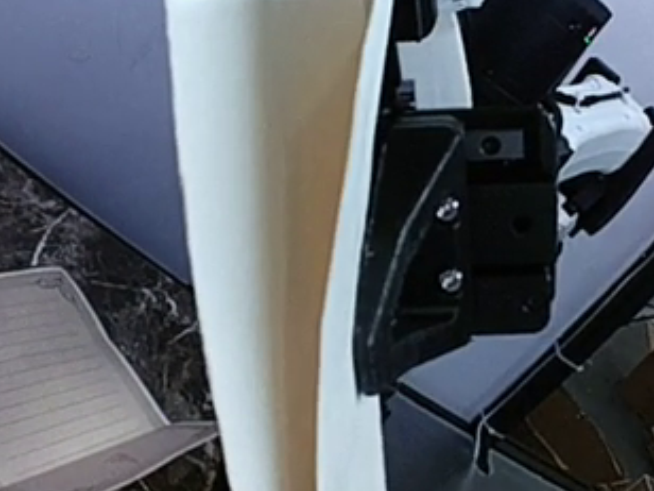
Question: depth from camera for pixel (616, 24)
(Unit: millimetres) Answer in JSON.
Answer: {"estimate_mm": 629}

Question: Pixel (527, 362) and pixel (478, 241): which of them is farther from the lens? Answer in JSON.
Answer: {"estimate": "pixel (527, 362)"}

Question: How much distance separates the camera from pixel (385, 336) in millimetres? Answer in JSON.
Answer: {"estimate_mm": 160}

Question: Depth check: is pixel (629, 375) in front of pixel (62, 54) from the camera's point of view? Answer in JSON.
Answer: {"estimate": false}

